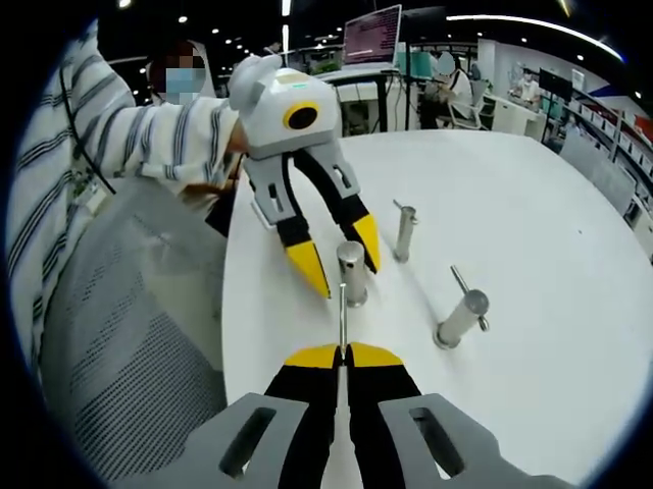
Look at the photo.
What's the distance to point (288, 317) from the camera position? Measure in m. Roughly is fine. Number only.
0.19
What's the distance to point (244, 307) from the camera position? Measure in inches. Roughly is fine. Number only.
8
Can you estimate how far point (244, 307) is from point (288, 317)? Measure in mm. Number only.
51
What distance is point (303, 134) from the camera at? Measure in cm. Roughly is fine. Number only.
15
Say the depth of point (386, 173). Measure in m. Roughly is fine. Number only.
0.35
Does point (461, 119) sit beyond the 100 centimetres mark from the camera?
Yep.
